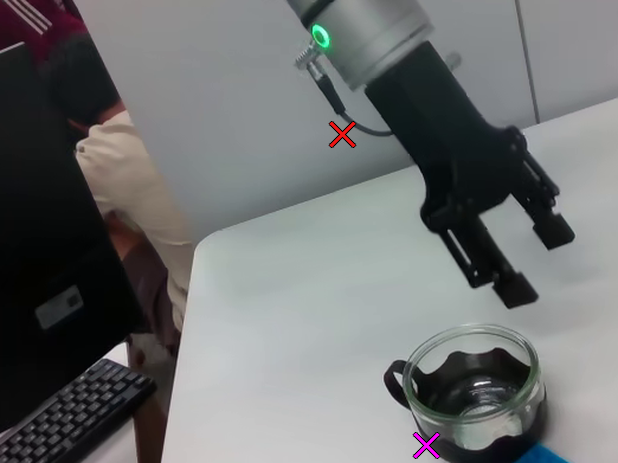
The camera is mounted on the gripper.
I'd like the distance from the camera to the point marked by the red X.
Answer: approx. 72.9 centimetres
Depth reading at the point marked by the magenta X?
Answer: approx. 42.0 centimetres
